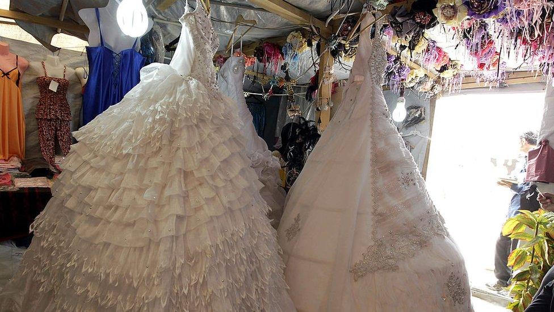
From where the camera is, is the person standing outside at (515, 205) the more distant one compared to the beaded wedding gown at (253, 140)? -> Yep.
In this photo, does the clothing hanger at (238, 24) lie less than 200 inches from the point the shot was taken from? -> Yep.
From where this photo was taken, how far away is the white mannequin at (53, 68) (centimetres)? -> 305.5 centimetres.
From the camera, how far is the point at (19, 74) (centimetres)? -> 289.6 centimetres.
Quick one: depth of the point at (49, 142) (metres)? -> 2.922 metres.
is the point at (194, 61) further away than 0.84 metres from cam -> Yep.
